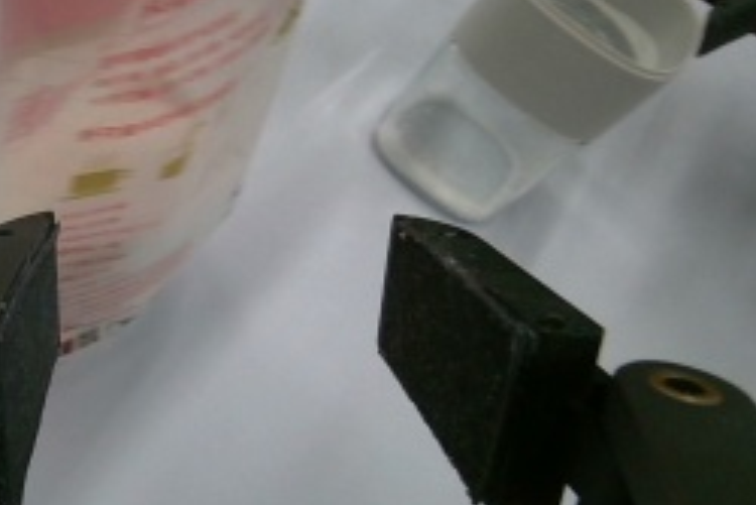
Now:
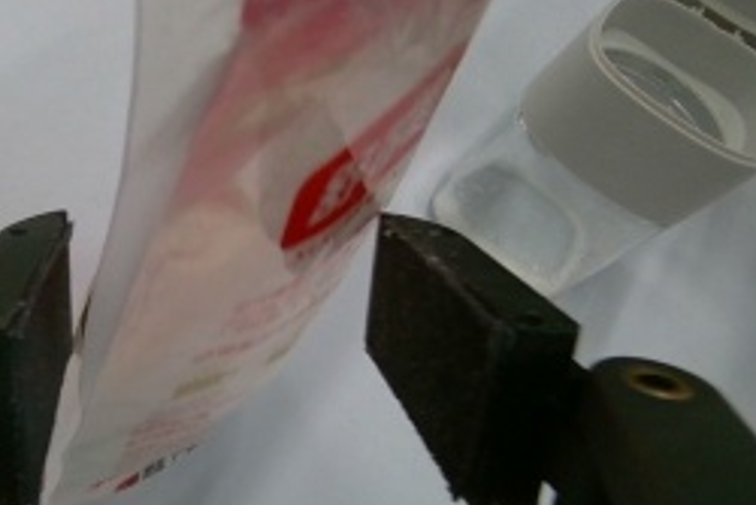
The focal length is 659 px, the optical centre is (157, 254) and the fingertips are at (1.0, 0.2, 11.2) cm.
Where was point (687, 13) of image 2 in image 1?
out of view
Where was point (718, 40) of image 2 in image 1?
out of view
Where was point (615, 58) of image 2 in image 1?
out of view
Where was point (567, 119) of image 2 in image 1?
[499, 49]
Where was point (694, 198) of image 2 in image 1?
[609, 114]
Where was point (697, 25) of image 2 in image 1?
out of view
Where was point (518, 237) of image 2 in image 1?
[457, 166]
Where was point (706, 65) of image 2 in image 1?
out of view
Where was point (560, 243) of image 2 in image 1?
[495, 171]
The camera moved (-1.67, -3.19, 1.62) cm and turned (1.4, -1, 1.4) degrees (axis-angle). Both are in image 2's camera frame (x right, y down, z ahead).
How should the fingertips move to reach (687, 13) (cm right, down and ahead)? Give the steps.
Same point in image 1: out of view, so can't triangulate
Estimated depth ≈ 25.1 cm
Right of the camera ≈ 20.5 cm
Down from the camera ≈ -9.3 cm
From the fingertips = (right, down, depth) - fingertips = (20.5, -9.3, 25.1) - (1.0, 0.2, 11.2) = (19.5, -9.5, 13.9) cm
Would the fingertips close on that exact spot? no
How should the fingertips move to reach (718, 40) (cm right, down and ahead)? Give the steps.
Same point in image 1: out of view, so can't triangulate
Estimated depth ≈ 25.0 cm
Right of the camera ≈ 21.5 cm
Down from the camera ≈ -8.2 cm
From the fingertips = (right, down, depth) - fingertips = (21.5, -8.2, 25.0) - (1.0, 0.2, 11.2) = (20.5, -8.4, 13.8) cm
Would the fingertips close on that exact spot? no
